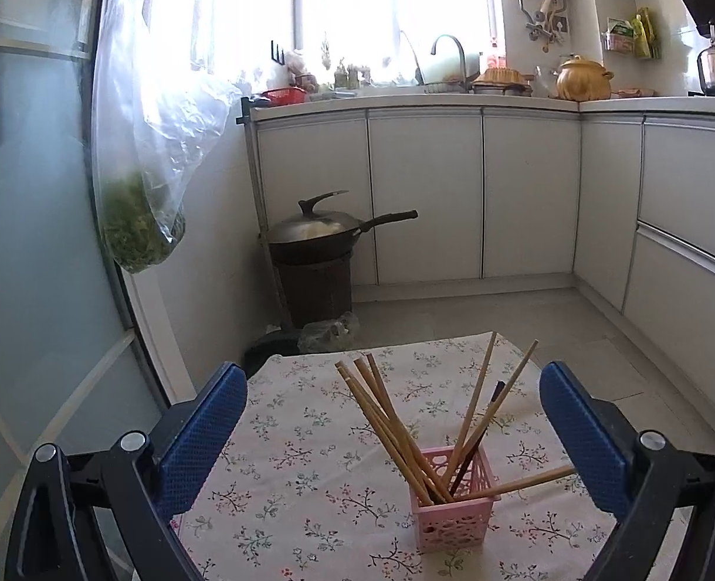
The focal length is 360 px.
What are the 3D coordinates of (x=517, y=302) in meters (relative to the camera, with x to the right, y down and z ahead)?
(0.621, 0.055, 1.322)

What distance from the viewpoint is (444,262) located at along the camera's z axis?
1347 millimetres

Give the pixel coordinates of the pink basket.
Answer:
(454, 498)

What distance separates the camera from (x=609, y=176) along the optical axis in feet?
3.123

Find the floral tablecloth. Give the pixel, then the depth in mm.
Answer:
(302, 498), 391 mm

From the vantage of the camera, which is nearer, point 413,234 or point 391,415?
point 391,415

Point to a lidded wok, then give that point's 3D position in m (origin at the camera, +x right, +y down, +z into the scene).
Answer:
(317, 228), at (-0.119, -0.177, 1.036)

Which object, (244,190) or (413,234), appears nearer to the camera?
(244,190)

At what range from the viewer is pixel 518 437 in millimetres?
436

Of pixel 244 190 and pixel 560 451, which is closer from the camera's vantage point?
pixel 560 451

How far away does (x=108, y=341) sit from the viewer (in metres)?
0.385

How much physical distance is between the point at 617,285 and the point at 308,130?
3.925 ft

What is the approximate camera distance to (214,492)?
397 mm

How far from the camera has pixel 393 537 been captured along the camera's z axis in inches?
13.00

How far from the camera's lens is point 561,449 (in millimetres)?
395

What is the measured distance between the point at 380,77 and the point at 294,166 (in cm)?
79.9

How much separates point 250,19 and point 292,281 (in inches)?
38.59

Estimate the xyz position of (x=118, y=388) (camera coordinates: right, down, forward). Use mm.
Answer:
(-317, 132, 389)

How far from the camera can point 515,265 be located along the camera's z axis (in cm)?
133.2

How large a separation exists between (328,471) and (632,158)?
44.51 inches
